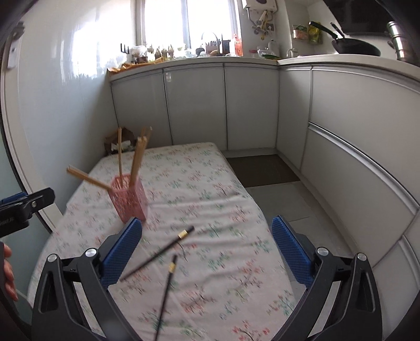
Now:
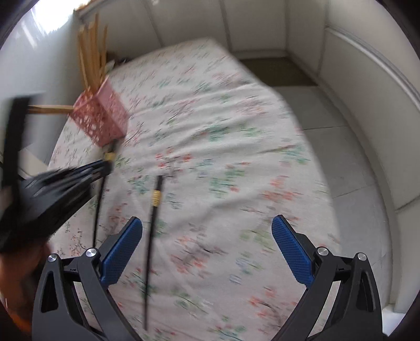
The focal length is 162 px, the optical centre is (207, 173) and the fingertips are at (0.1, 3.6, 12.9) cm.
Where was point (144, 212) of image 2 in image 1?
[162, 275]
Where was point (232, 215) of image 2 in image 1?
[222, 280]
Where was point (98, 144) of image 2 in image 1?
[122, 219]
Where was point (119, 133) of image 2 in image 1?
[142, 217]
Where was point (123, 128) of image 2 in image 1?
[145, 213]
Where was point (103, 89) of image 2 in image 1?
[137, 183]
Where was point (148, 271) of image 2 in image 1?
[163, 311]
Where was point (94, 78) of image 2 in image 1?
[134, 175]
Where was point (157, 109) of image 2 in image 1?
[172, 207]
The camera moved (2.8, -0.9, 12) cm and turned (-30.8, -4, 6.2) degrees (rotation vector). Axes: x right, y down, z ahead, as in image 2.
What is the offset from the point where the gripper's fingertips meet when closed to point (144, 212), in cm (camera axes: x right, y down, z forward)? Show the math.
Same point in image 1: (162, 275)
Lens distortion: large, but it has little effect on this depth
With the camera's turn undone = (162, 275) rotated by (30.8, 4, -6.2) degrees = (185, 179)
Disparity in x = 185 - 144 = 41 px
Pixels from centre = 185 - 207 = -22 px
Depth = (focal length * move right - pixels from centre * move ahead) / disparity = (162 * 2.8 - (-22) * 12) / 41 = (453.6 - (-264)) / 41 = 717.6 / 41 = 17.5 cm
Right of the camera: about -7.3 cm
Down from the camera: about 4.5 cm
Offset = (right, down, depth) - fingertips = (-7.3, 4.5, 17.5) - (0.1, 3.6, 12.9) = (-7.4, 0.9, 4.6) cm
Would the fingertips close on that exact spot? no
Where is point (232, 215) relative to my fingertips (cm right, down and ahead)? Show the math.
Same point in image 1: (222, 280)
Lens distortion: too large to triangulate
Depth by eye: about 15.7 cm
Right of the camera: about 2.6 cm
Down from the camera: about 4.1 cm
Offset = (right, down, depth) - fingertips = (2.6, 4.1, 15.7) - (0.1, 3.6, 12.9) = (2.5, 0.5, 2.8) cm
Would the fingertips close on that exact spot? no
